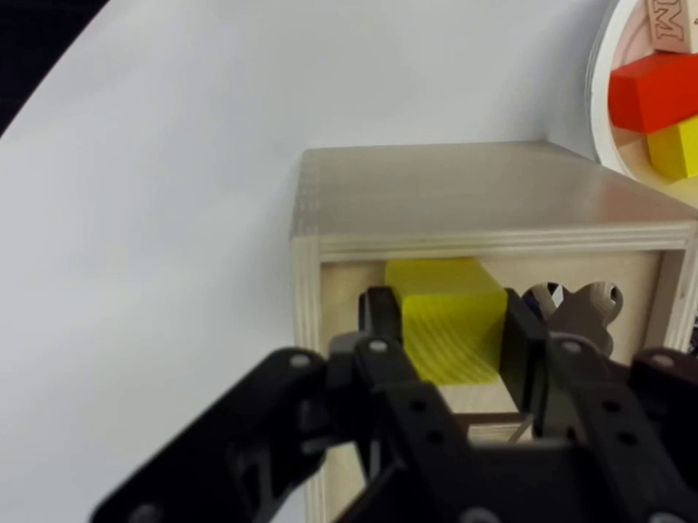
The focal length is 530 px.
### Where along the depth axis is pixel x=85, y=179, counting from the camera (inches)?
~11.8 inches

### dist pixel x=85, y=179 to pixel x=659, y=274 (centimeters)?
~28.4 centimeters

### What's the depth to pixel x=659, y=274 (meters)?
~0.183 meters

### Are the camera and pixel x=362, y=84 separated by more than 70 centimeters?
no

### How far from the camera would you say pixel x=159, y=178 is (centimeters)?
~30.0 centimeters

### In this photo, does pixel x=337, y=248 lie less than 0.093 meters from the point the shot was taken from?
no

